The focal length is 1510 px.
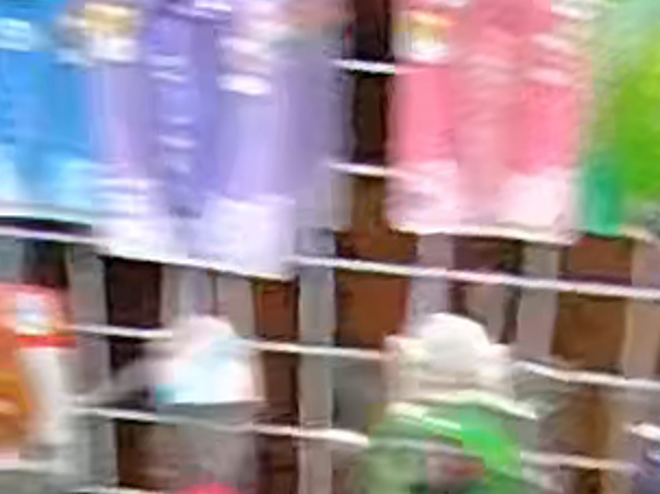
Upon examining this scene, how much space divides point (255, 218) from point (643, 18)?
0.17 m

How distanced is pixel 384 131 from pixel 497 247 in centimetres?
7.5

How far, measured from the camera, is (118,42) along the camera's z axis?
566mm

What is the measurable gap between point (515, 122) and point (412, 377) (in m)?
0.14

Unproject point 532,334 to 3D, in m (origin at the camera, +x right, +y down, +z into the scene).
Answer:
(0.092, 0.040, 0.682)

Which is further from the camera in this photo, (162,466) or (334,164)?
(162,466)

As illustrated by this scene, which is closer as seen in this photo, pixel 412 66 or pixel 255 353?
pixel 412 66

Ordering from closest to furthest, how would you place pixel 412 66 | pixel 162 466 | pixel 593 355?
pixel 412 66 < pixel 593 355 < pixel 162 466

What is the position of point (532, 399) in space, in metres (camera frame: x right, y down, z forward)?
(0.094, 0.071, 0.696)

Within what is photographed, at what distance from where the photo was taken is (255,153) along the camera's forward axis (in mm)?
576

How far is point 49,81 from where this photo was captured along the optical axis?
0.61 m

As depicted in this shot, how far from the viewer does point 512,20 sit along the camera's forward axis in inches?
23.81

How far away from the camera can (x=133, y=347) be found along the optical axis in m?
0.73

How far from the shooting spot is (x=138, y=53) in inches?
22.17

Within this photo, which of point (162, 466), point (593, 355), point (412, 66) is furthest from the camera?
point (162, 466)

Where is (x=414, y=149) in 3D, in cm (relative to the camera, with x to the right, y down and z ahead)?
(3.6, -4.1, 63.9)

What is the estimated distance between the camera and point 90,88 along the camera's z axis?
1.976ft

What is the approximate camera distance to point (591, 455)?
70.3 cm

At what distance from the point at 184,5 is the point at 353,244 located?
16.4 centimetres

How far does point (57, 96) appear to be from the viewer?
0.61m

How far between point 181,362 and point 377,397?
93 mm

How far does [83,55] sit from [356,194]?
0.439 ft

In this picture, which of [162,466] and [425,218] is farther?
[162,466]
